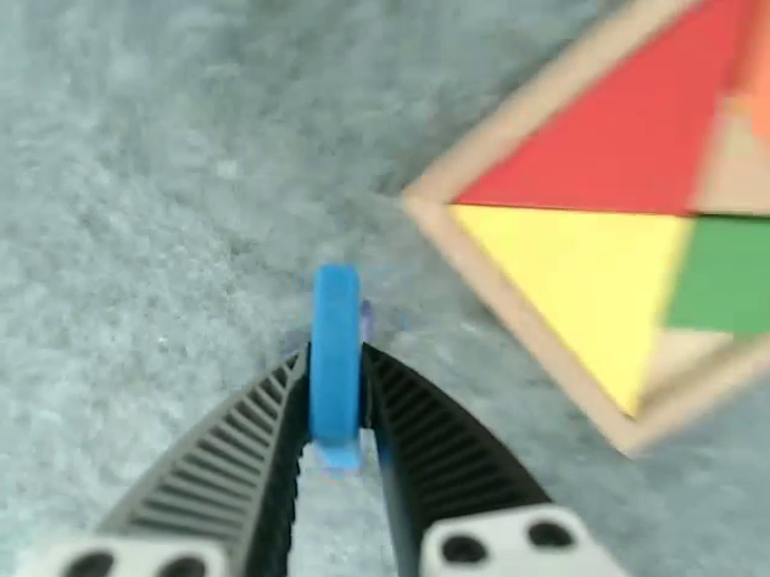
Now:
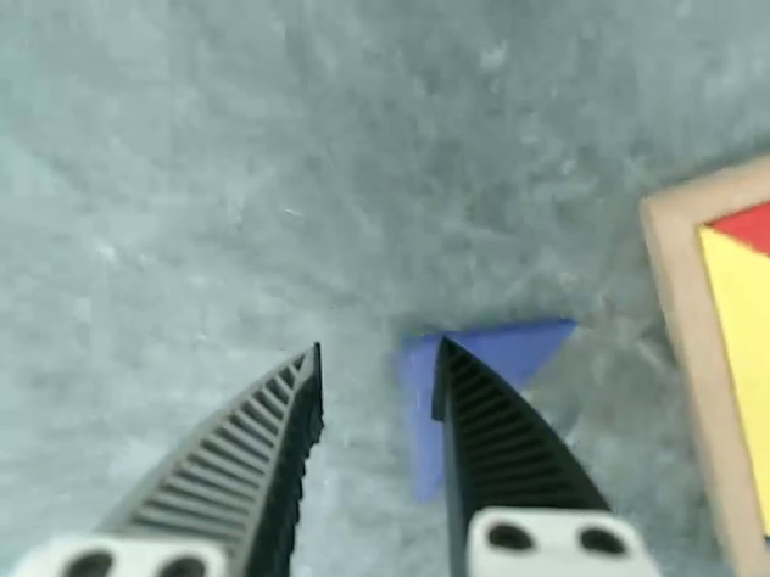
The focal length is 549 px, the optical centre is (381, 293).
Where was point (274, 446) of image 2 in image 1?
on the gripper
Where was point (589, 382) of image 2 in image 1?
[446, 367]
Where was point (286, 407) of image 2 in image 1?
on the gripper
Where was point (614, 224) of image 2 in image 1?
[401, 251]
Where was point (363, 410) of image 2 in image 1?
hidden
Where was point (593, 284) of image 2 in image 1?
[410, 298]
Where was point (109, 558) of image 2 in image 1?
on the gripper
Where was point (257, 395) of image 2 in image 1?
on the gripper
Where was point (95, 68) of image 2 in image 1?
out of view
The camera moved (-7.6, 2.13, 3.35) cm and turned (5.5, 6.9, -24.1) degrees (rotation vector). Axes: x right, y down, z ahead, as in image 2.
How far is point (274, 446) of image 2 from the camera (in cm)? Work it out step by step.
Same point in image 1: it moves with the camera, so can't triangulate
Depth ≈ 9.4 cm
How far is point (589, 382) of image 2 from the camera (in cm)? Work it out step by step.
Same point in image 1: (446, 367)
Lens distortion: small
Without the rotation = (446, 367) rotated by (-5.5, -6.9, 24.1) degrees = (335, 426)
Shift in x = 335 - 589 = -254 px
Pixels from centre = 335 - 381 = -46 px
Depth = (focal length · move right - pixels from centre · move ahead) / shift = (549 · (-7.6) - (-46) · 3.35) / (-254) = (-4172.4 - (-154.1)) / (-254) = -4018.3 / (-254) = 15.8 cm
